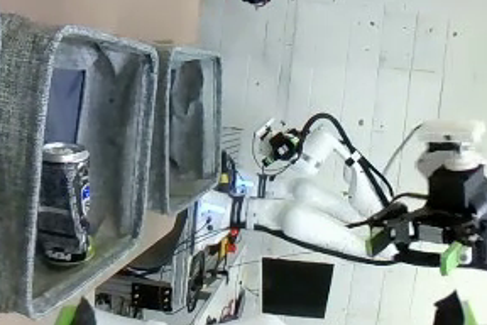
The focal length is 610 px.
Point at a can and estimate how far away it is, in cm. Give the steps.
Location: (65, 161)
Endpoints: (64, 143), (64, 264)
Size in the image = 264 - 143 = 121 px
Actual size ~ 11.8 cm
Distance = focal length * actual size / size in the image = 610 * 11.8 / 121 = 59.5 cm
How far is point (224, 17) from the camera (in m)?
3.88
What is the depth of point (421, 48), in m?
3.73
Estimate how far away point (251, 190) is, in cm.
248.2
